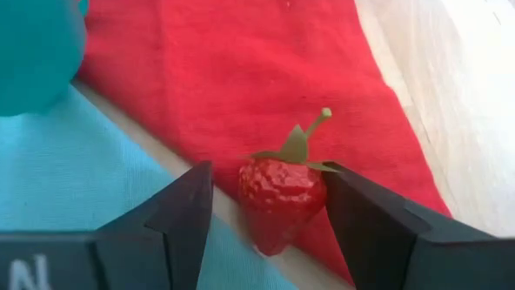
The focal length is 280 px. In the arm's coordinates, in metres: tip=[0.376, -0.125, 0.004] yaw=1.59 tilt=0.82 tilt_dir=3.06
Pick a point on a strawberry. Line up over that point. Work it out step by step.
Strawberry: pixel (282, 190)
Going straight down, the gripper lands at: (263, 179)
Error right in the picture ≈ 0.003 m
Error up in the picture ≈ -0.008 m
Picture right, in the arm's axes = (cos(yaw), sin(yaw)) = (cos(1.59), sin(1.59)) = (-0.019, 1.000)
Picture up, in the arm's axes = (-sin(yaw), cos(yaw)) = (-1.000, -0.019)
Move = error right × picture right + error up × picture up = 0.003 × (-0.019, 1.000) + (-0.008) × (-1.000, -0.019) = (0.008, 0.003) m
Target = tip + move = (0.376, -0.125) + (0.008, 0.003) = (0.384, -0.122) m
Length of the move = √(0.008² + 0.003²) = 0.009 m
Lined up before moving (within 0.02 m)? 0.009 < 0.02, so yes
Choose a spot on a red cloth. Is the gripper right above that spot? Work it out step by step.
Red cloth: pixel (245, 56)
Going straight down, the gripper lands at: (263, 179)
Error right in the picture ≈ -0.006 m
Error up in the picture ≈ 0.064 m
Picture right, in the arm's axes = (cos(yaw), sin(yaw)) = (cos(1.59), sin(1.59)) = (-0.019, 1.000)
Picture up, in the arm's axes = (-sin(yaw), cos(yaw)) = (-1.000, -0.019)
Move = error right × picture right + error up × picture up = -0.006 × (-0.019, 1.000) + 0.064 × (-1.000, -0.019) = (-0.064, -0.007) m
Target = tip + move = (0.376, -0.125) + (-0.064, -0.007) = (0.312, -0.132) m
Length of the move = √((-0.064)² + (-0.007)²) = 0.064 m
Lined up (within 0.02 m)? 0.064 ≥ 0.02, so no
